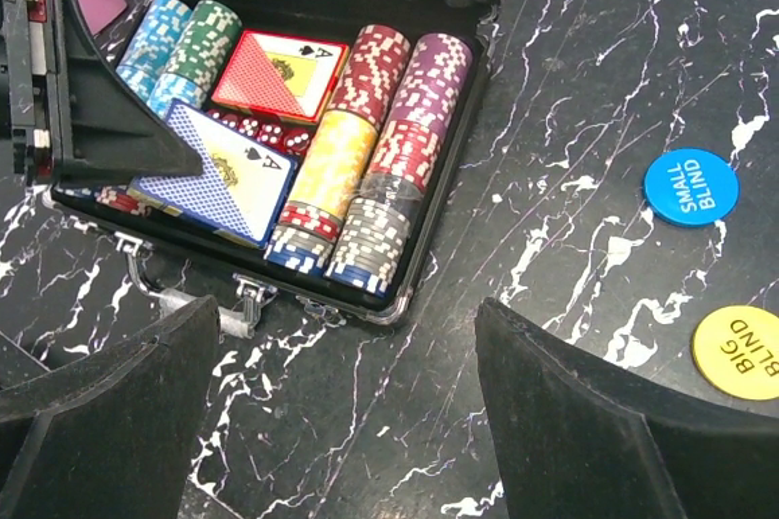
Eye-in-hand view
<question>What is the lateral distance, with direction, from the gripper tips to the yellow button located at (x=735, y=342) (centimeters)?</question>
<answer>right: 21.2 centimeters</answer>
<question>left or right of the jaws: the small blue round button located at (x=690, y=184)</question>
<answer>right</answer>
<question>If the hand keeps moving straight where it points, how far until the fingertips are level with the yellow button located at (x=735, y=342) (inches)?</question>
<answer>approximately 2.4 inches</answer>
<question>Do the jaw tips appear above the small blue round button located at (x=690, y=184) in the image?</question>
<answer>no</answer>
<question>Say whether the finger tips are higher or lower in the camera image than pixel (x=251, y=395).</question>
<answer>higher</answer>
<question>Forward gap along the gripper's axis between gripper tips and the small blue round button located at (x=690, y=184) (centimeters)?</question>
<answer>approximately 15.0 centimeters</answer>
